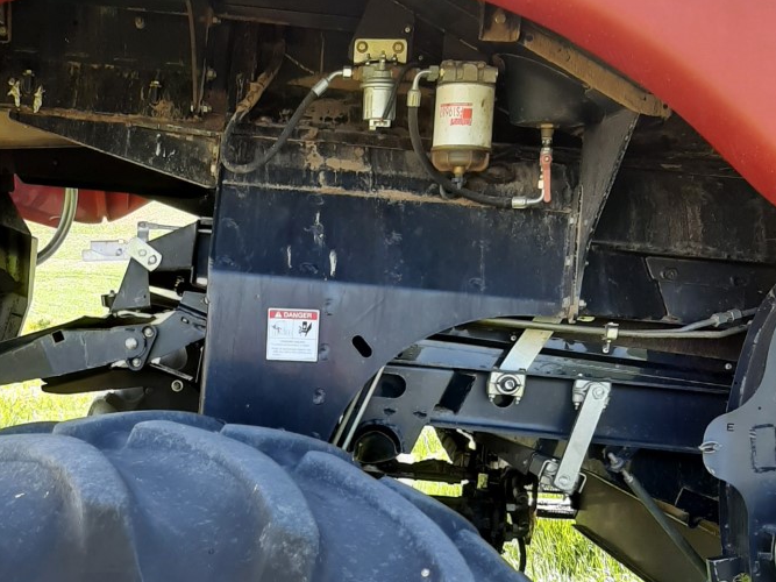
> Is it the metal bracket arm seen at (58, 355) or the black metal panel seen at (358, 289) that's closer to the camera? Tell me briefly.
The black metal panel is closest.
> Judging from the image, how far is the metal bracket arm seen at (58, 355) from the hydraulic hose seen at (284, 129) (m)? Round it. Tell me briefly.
It's about 0.6 m.
